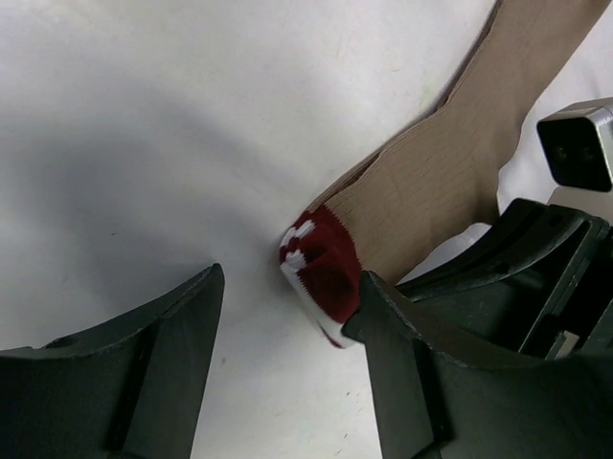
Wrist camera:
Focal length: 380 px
fingertip-to-cuff near (321, 269) distance: 0.6 inches
